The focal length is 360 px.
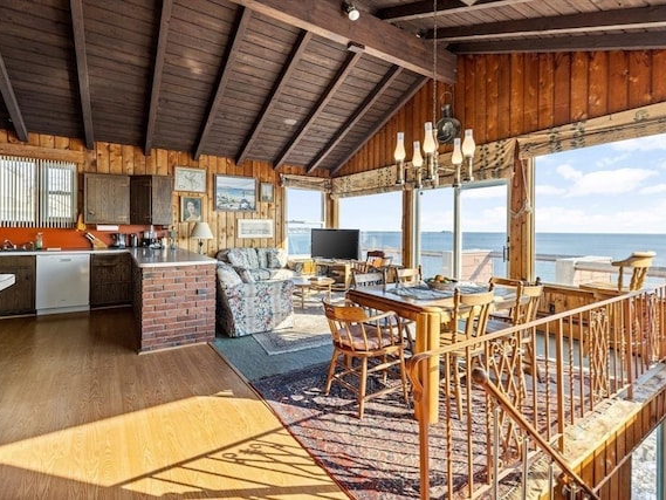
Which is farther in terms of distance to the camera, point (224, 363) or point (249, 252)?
point (249, 252)

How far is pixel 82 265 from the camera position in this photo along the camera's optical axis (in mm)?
5687

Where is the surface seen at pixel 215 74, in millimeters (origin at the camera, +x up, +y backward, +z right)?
(2438, -5139, -1613)

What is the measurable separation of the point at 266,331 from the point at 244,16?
373 cm

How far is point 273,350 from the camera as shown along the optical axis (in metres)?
4.01

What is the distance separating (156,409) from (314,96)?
4924 mm

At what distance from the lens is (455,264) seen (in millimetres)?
5507

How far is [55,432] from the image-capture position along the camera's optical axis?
2.42 m

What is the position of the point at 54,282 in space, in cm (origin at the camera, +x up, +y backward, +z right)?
(-47, -549, -404)

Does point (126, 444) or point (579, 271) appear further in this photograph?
point (579, 271)

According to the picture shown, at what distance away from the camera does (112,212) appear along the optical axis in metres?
6.17

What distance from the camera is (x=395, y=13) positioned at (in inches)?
174

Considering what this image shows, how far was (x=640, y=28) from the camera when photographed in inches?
129

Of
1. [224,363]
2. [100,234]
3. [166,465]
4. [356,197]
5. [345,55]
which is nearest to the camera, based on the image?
[166,465]

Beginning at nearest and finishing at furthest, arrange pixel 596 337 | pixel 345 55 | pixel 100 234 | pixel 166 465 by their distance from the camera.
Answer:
pixel 166 465
pixel 596 337
pixel 345 55
pixel 100 234

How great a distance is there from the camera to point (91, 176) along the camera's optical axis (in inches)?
236

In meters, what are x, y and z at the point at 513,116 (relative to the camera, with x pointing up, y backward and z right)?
(1.75, -4.69, 2.37)

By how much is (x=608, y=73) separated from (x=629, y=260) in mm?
2139

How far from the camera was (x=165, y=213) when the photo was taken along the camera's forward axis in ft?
21.0

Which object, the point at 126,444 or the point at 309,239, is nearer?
the point at 126,444

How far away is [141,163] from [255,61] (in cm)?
293

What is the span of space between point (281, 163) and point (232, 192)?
1.18 metres

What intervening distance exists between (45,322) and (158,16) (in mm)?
4160
